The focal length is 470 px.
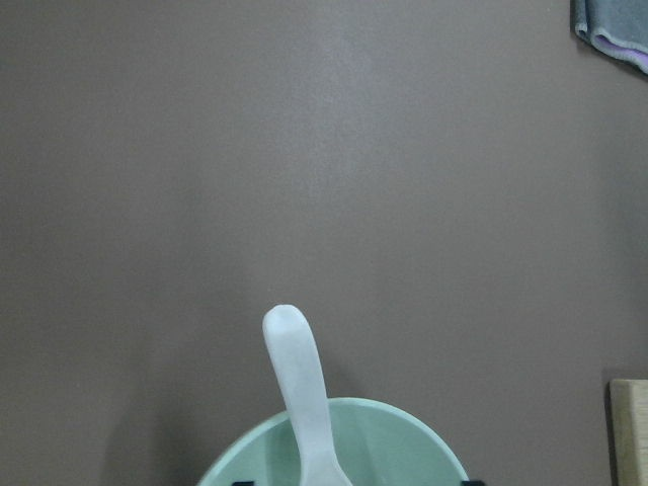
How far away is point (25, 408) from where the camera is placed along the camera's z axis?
0.200 metres

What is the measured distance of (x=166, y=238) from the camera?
9.20 inches

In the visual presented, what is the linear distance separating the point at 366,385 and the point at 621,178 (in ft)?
0.860

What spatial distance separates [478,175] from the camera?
0.311 metres

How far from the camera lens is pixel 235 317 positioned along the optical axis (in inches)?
9.36

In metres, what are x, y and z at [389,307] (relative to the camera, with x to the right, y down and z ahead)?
(0.037, 0.035, 0.269)

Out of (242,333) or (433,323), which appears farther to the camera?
(433,323)

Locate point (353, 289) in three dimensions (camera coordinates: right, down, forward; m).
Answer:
(0.016, 0.024, 0.263)

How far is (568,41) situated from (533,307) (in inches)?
8.62

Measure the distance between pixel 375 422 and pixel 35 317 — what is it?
16.0 cm

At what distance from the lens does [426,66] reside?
12.36 inches

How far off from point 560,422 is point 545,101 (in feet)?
0.734

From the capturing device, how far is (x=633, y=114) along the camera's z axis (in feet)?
1.246

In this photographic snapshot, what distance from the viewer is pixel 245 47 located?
27.0 centimetres

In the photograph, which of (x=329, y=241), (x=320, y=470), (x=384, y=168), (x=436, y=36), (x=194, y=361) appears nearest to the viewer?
(x=320, y=470)

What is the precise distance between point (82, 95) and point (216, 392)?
0.526 feet

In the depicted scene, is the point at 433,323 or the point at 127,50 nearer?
the point at 127,50

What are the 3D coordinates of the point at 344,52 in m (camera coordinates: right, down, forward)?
(0.013, -0.121, 0.293)

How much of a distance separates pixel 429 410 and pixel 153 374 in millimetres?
150

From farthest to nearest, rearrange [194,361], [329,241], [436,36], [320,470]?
[436,36] > [329,241] > [194,361] > [320,470]

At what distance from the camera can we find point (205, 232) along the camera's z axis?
24.1cm

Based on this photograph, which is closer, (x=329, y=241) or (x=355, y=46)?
(x=329, y=241)

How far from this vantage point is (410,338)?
270mm
